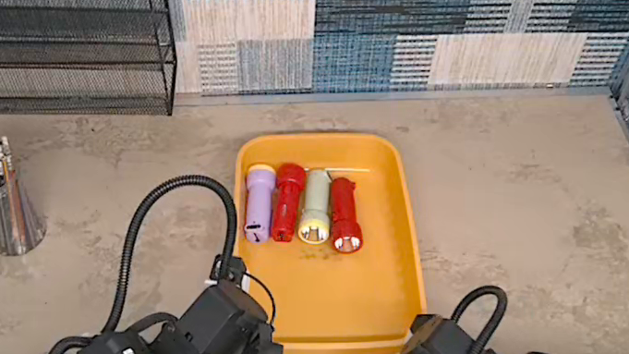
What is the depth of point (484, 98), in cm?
122.4
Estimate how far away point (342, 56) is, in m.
1.214
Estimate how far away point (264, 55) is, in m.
1.202
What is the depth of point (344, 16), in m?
1.145
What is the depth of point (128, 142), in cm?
117.2
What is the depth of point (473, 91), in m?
1.262
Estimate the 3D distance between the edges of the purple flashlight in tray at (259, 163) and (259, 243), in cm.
13.1
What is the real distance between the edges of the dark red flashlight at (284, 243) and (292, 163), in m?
0.130
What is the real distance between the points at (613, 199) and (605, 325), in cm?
22.8
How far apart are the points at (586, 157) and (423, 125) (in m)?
0.265
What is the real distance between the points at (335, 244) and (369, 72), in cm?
37.7
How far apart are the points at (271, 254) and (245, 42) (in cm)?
37.3
